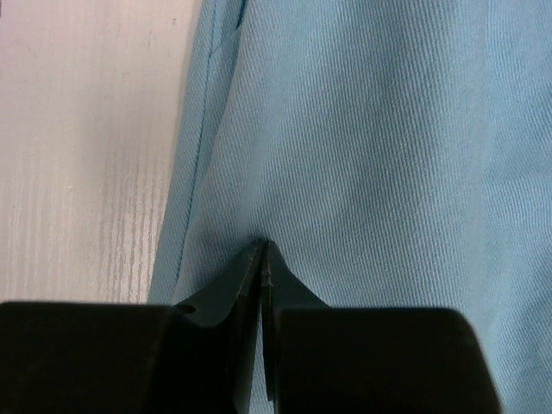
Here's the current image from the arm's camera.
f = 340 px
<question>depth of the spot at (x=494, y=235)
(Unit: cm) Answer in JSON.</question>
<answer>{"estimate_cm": 15.3}</answer>
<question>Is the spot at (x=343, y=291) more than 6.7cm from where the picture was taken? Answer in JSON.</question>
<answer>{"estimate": true}</answer>
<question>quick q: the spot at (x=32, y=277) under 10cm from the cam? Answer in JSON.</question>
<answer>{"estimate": false}</answer>
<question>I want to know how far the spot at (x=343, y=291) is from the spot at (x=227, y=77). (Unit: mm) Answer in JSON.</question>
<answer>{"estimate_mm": 101}</answer>
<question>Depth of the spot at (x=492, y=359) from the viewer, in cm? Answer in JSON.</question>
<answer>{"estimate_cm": 16.0}</answer>
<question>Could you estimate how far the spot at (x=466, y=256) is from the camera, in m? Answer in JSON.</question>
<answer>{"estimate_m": 0.136}</answer>
